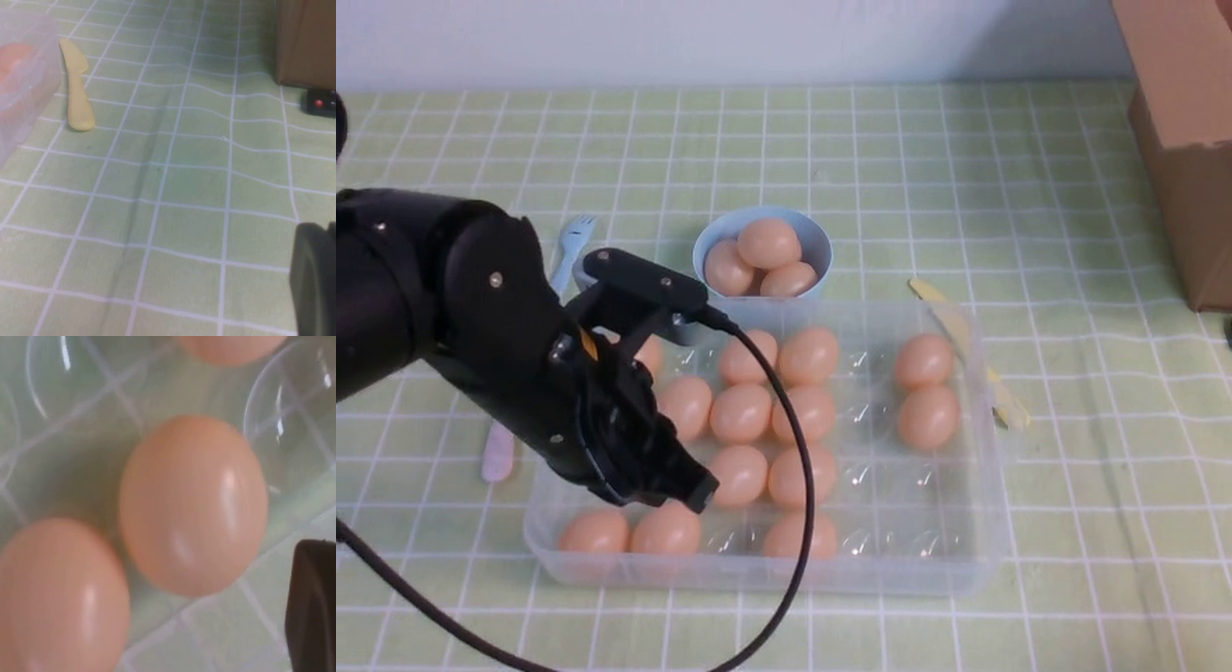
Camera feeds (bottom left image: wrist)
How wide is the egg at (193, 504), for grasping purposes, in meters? 0.041 m.
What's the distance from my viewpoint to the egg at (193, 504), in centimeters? 16.9 cm.
